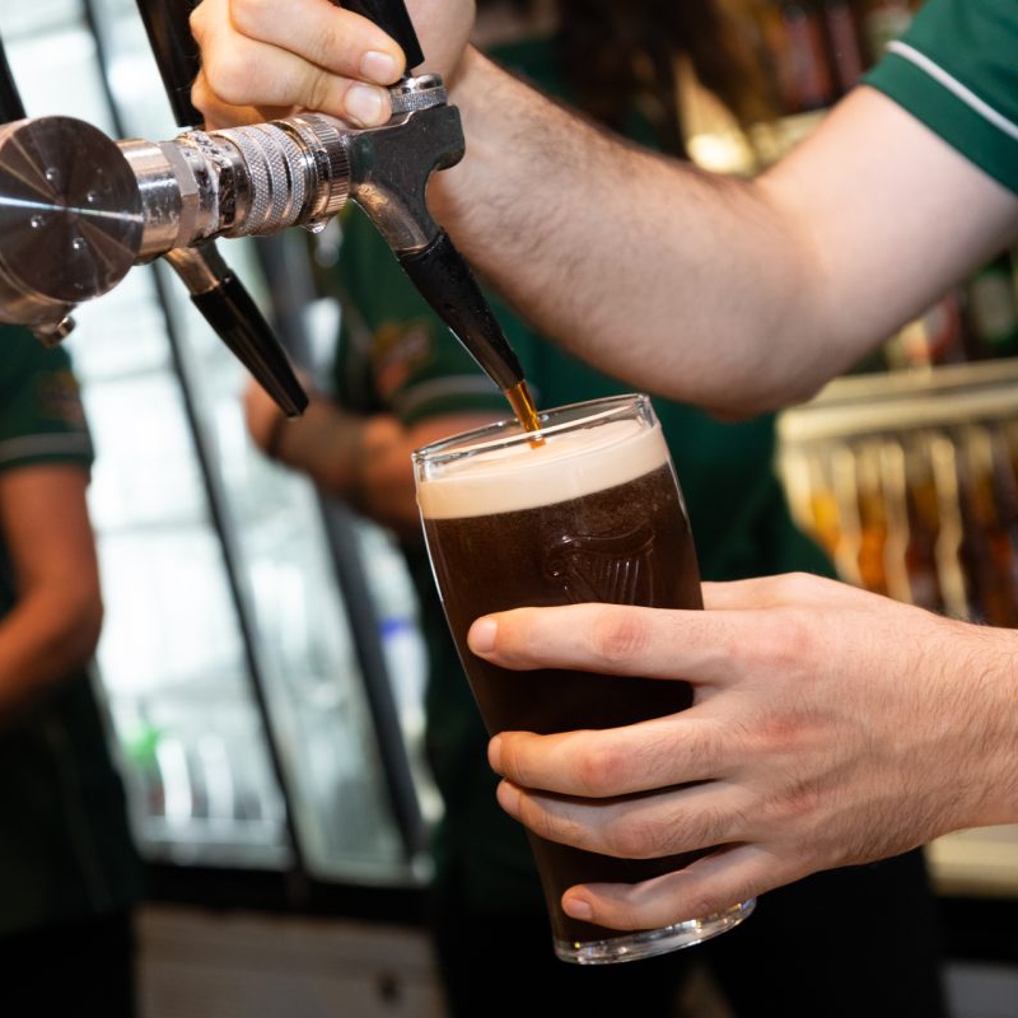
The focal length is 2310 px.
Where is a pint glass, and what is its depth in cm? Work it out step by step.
Pixel: (565, 556)
Edges: (542, 414), (620, 958)
Size in the image = √((620 − 542)² + (958 − 414)²) = 550 px
True size ≈ 16.0 cm
Depth = focal length × true size ÷ size in the image = 2310 × 16.0 ÷ 550 = 67.2 cm
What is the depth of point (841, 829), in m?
0.645
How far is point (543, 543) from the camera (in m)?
0.664
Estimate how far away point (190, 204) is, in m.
0.577
